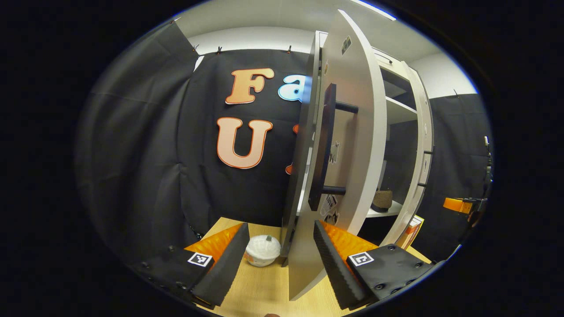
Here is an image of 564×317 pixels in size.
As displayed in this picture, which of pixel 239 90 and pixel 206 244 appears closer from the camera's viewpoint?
pixel 206 244

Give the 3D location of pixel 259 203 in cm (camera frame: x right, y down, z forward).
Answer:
(-14.3, 30.1, 84.2)

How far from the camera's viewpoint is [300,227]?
0.34m

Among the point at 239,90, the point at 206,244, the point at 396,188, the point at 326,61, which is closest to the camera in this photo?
the point at 206,244

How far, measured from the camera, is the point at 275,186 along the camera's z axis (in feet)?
2.70

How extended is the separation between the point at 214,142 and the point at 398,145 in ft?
3.54

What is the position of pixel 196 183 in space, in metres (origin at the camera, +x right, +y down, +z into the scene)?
(-0.583, 0.175, 0.822)

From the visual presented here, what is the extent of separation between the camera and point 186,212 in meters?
0.77

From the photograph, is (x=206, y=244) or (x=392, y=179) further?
(x=392, y=179)

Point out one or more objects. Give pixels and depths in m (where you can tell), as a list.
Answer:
- brown shoe [382, 199]: 0.394 m
- ceiling strip light [374, 9]

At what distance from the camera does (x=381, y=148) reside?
0.334 feet

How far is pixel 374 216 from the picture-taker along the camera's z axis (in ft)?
1.27

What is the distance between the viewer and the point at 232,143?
2.603 feet

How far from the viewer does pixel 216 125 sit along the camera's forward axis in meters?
0.79

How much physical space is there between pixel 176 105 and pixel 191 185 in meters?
0.63

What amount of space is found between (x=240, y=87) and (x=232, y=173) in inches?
25.03

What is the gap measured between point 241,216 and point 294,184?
2.098ft

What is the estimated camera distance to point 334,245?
3.51 inches
